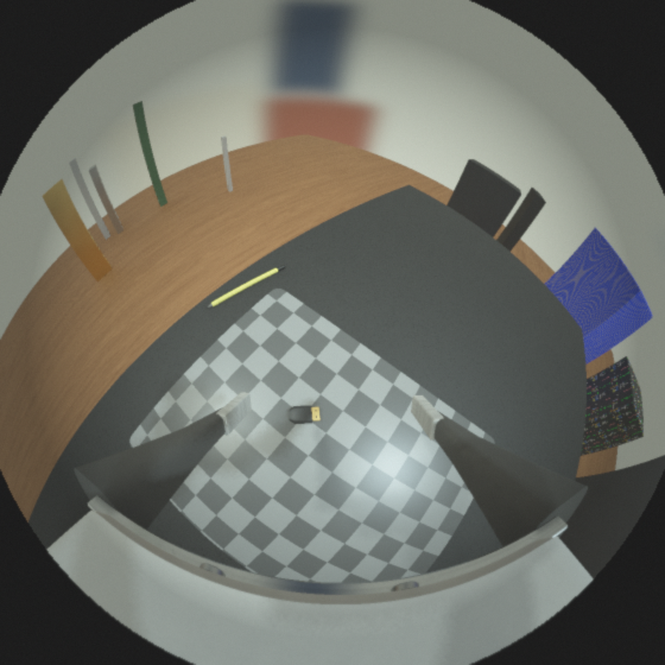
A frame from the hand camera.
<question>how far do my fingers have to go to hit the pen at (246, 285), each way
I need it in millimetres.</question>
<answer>Left by 139 millimetres, then up by 103 millimetres, then forward by 196 millimetres.</answer>
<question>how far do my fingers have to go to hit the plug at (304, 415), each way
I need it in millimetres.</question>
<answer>Left by 34 millimetres, then down by 58 millimetres, then forward by 101 millimetres.</answer>
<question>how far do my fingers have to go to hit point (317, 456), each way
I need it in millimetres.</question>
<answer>Left by 18 millimetres, then down by 104 millimetres, then forward by 84 millimetres.</answer>
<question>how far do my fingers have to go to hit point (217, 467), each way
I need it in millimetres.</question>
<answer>Left by 135 millimetres, then down by 117 millimetres, then forward by 54 millimetres.</answer>
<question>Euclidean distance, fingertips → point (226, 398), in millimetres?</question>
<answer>175 millimetres.</answer>
